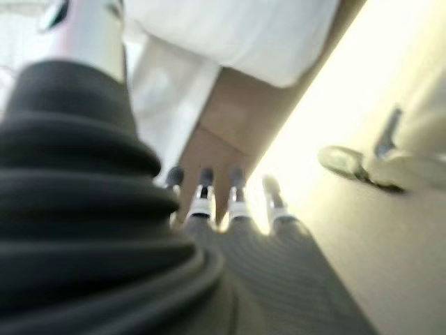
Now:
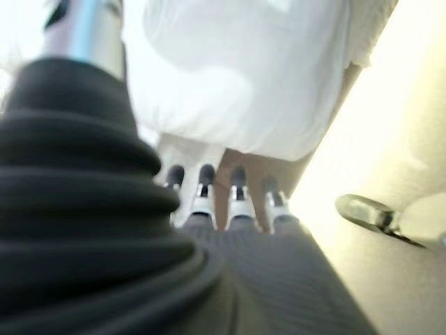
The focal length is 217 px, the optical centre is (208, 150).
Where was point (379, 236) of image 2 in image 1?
[356, 185]
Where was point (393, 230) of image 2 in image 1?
[368, 176]
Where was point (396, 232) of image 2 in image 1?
[371, 177]
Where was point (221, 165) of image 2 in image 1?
[208, 109]
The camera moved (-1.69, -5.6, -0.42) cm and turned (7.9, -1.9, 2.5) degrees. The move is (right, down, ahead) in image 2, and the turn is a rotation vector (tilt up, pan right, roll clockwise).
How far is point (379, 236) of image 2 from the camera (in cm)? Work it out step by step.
Same point in image 1: (356, 185)
Lens distortion: too large to triangulate
Depth by eye ≈ 48.5 cm
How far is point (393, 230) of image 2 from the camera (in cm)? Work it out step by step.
Same point in image 1: (368, 176)
Lens distortion: too large to triangulate
Depth by eye ≈ 45.5 cm
